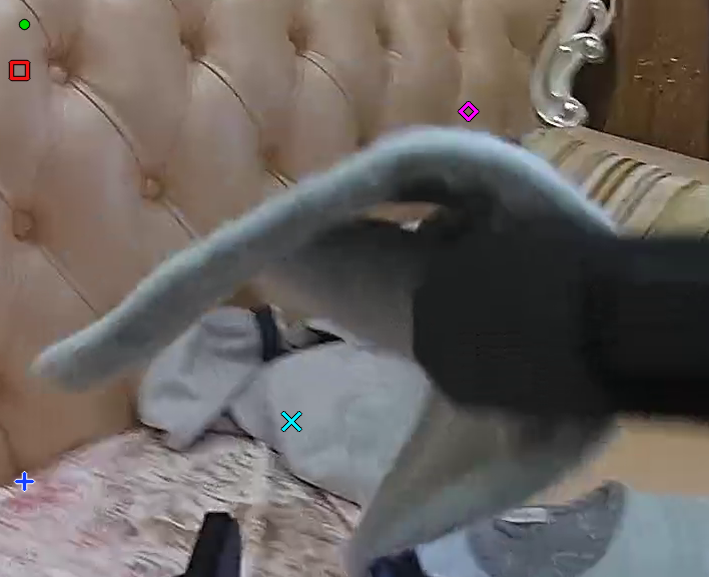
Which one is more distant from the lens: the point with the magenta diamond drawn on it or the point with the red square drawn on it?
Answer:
The point with the magenta diamond drawn on it
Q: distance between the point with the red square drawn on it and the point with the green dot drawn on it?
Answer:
About 4.5 centimeters
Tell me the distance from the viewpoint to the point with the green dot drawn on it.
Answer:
About 46.7 centimeters
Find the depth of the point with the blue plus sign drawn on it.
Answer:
About 51.6 centimeters
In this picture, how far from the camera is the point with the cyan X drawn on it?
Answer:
About 54.8 centimeters
